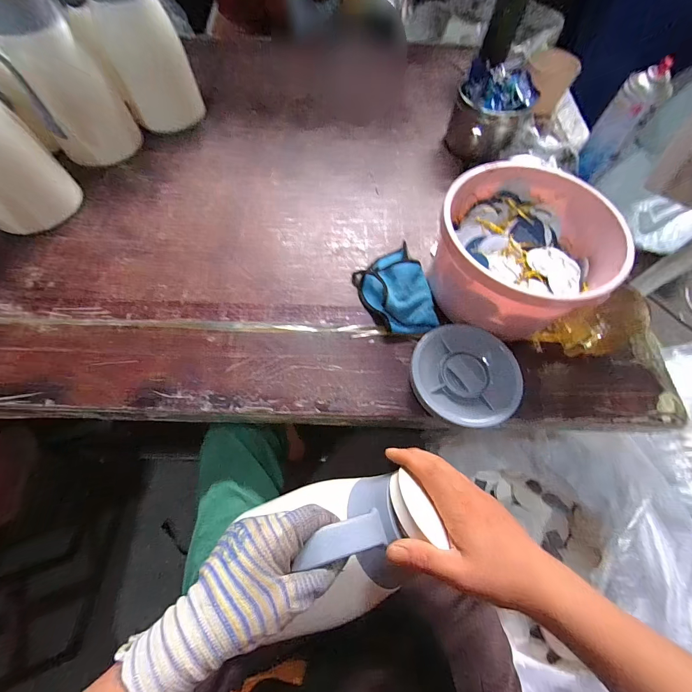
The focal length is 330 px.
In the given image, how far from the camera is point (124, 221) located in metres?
0.56

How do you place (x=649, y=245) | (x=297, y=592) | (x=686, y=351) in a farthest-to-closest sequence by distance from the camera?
(x=649, y=245)
(x=686, y=351)
(x=297, y=592)

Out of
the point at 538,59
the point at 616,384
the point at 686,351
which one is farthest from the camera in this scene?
the point at 686,351

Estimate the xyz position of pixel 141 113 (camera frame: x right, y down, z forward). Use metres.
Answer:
(-0.391, -0.445, 0.635)

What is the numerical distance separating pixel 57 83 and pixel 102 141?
0.09 m

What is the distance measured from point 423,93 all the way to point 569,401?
74.6 cm

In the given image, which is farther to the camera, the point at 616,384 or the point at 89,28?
the point at 89,28

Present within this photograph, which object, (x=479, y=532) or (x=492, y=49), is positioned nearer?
(x=479, y=532)

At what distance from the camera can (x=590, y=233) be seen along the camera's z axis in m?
0.45

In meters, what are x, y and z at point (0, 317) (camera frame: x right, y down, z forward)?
(-0.490, -0.041, 0.470)

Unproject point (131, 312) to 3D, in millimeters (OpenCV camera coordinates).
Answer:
(-312, -50, 483)

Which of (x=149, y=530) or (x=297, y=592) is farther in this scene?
(x=149, y=530)

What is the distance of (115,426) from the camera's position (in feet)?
3.27

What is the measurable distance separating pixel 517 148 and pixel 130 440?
1.23m

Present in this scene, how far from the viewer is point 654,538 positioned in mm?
469

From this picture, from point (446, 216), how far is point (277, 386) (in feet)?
0.99

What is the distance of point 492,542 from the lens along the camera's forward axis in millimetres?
254

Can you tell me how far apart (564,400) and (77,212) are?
82.5 cm

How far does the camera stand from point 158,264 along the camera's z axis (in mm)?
521

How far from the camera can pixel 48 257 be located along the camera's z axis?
521 millimetres

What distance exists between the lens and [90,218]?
1.839 feet

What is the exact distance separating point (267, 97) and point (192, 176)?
0.994ft

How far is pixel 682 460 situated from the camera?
757mm
